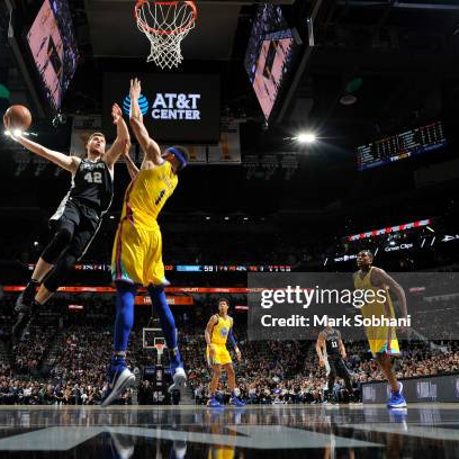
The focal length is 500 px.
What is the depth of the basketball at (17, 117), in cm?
524.2
